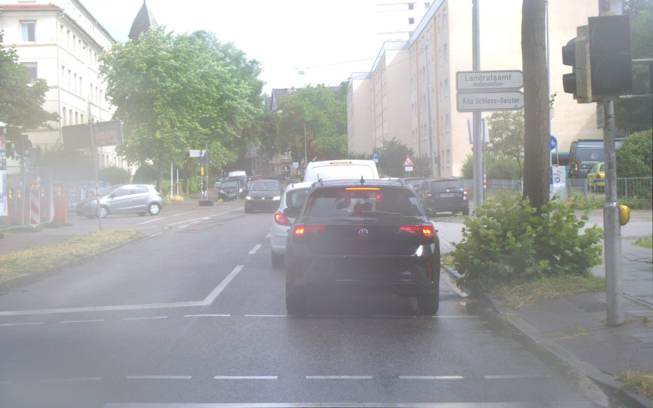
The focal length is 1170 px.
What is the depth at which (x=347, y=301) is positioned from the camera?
42.0 feet

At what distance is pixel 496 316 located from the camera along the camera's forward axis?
15.0 meters

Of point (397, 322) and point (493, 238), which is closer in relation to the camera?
point (397, 322)

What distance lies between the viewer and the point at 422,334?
40.5 feet

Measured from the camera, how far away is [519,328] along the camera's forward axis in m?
14.9

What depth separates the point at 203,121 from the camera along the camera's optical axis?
70.2 meters

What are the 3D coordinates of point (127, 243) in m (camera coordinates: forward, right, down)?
(28.82, -4.87, 1.07)

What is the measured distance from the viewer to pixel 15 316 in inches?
565

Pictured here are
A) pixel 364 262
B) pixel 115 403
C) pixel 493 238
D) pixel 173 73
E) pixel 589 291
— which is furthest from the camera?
pixel 173 73

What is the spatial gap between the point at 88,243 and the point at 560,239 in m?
15.4

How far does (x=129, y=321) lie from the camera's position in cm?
1304

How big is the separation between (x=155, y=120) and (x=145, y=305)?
5685cm

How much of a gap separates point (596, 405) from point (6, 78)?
4022 centimetres

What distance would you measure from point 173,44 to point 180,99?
3270 mm

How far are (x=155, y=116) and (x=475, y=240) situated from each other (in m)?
60.0

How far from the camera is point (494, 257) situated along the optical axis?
1510 centimetres

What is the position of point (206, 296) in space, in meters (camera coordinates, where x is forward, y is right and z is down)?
(15.54, -1.56, 1.29)

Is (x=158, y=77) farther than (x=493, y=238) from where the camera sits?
Yes

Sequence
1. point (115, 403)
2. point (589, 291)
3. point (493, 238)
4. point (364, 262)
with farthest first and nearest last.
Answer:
point (493, 238) → point (589, 291) → point (364, 262) → point (115, 403)

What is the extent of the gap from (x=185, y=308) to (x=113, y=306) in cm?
114

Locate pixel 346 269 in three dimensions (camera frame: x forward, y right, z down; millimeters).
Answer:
(12393, 230, 740)

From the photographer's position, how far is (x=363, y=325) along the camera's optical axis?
41.7ft
